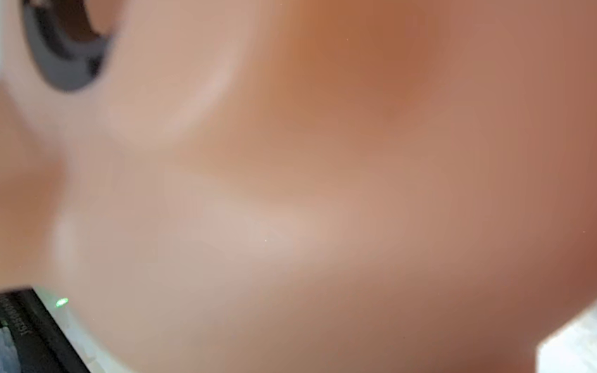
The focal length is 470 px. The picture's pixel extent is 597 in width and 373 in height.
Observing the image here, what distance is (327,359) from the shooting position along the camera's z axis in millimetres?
61

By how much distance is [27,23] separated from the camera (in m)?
0.078

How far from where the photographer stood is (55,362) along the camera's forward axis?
302mm

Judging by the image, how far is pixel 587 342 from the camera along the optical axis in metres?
0.118

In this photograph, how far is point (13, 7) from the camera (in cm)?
8.1

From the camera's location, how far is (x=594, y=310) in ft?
0.377

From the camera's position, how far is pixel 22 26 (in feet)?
0.257
